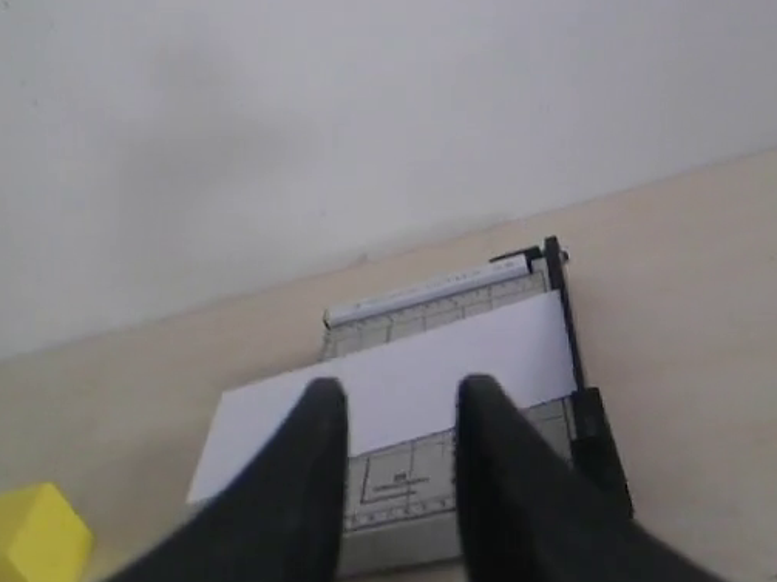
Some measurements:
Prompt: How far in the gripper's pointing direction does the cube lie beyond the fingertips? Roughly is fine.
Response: 10 inches

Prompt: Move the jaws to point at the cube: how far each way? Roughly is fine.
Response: Left 9 inches, down 11 inches

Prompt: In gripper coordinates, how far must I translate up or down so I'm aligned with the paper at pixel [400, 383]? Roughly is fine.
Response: Down 8 inches

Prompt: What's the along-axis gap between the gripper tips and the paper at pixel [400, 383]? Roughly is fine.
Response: 13 inches

